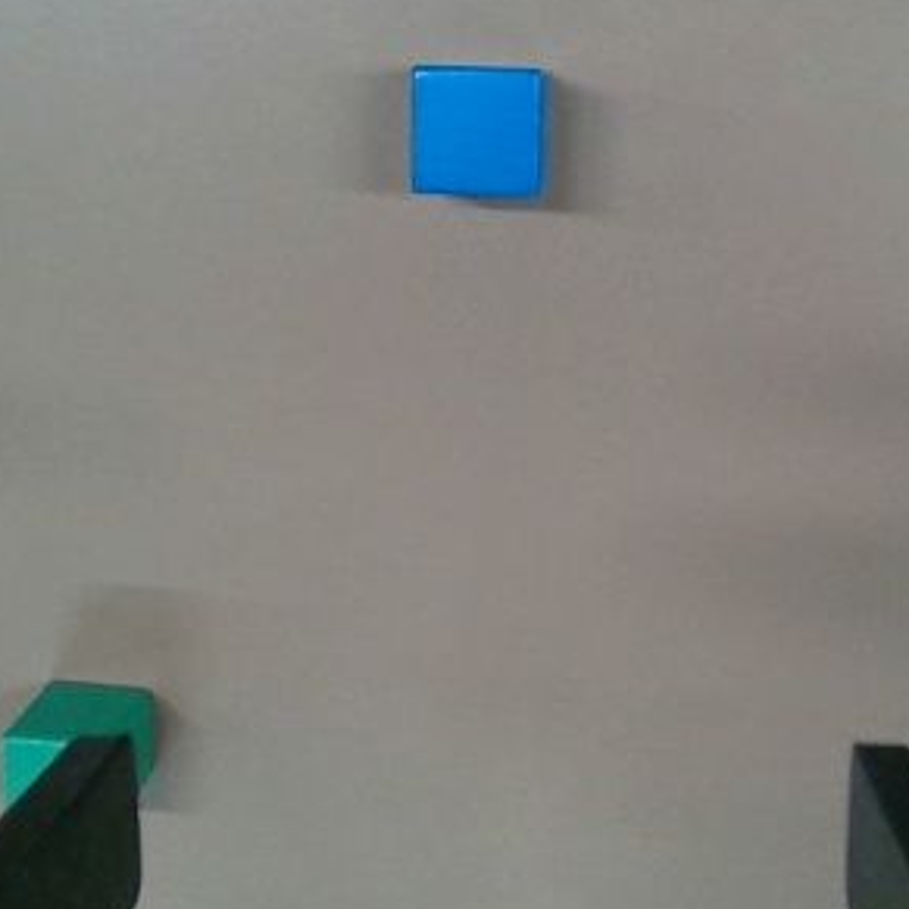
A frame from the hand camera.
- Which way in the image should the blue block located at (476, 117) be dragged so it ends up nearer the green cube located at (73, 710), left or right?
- Left
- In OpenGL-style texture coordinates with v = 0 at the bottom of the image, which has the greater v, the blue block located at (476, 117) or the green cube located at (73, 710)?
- The blue block
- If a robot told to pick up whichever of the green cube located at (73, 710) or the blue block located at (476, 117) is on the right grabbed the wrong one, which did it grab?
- The green cube
